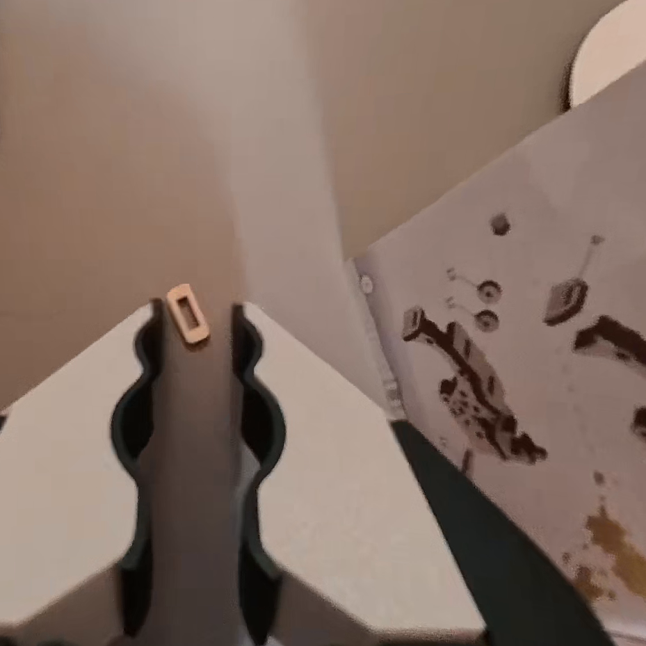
Need the farther of the point at (606, 592) and the point at (421, 163) from the camera.
Answer: point at (421, 163)
Based on this photo, what's the distance between the point at (258, 269) and the point at (478, 627)? Report lengths in mm. Leave out the unit.
Answer: 110
Estimate the camera's range to the point at (270, 399). Report lengths in mm. Leave out the unit.
Answer: 99
Identify the one closer to the camera: the point at (516, 450) or the point at (632, 336).
Answer: point at (632, 336)
